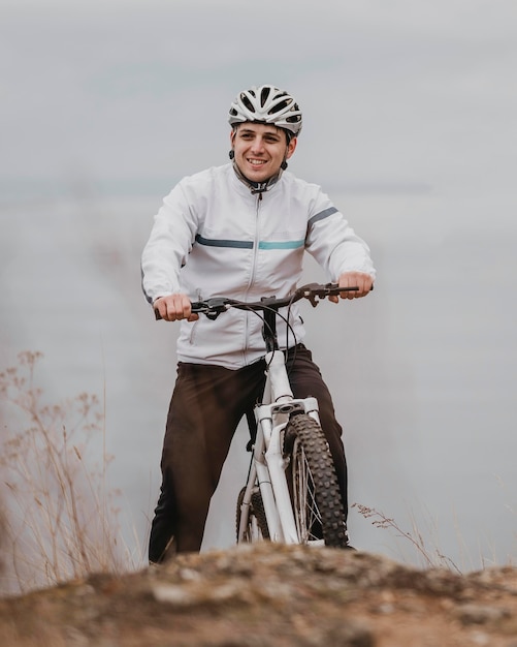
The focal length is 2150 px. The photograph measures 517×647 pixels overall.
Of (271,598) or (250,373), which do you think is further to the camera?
(250,373)

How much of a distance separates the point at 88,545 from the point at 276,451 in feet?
4.09

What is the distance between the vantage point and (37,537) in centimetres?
1031

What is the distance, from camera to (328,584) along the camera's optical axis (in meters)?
6.81

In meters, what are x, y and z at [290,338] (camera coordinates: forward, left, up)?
(11.64, -0.17, -0.08)

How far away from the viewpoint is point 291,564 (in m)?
7.16

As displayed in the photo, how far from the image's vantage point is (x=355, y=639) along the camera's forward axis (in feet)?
18.4

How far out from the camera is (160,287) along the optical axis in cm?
1035

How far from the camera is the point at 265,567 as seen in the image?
7.03m

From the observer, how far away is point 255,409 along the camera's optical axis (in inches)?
434

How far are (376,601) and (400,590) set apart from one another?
0.87ft

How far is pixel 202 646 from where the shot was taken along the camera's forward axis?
5457 mm

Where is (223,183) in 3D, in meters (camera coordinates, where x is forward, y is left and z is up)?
(11.92, 0.19, 0.78)

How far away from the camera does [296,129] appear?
12013 mm

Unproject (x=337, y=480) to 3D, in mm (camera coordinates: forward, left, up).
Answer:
(11062, -410, -806)

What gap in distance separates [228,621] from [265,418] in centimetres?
474

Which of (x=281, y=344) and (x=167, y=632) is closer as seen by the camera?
(x=167, y=632)

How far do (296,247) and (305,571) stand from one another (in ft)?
16.3

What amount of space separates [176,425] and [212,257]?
935 mm

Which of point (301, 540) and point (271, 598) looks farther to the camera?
point (301, 540)

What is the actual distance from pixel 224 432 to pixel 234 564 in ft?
15.7
